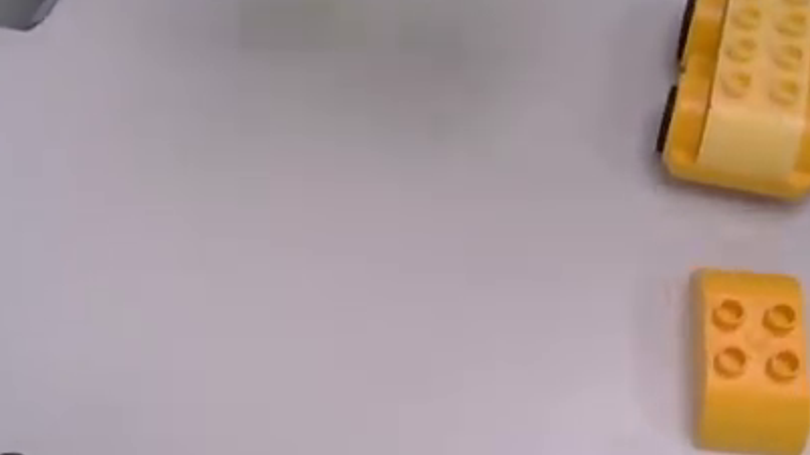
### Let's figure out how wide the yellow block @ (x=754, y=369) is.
1.3 inches

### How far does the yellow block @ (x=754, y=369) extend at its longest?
2.3 inches

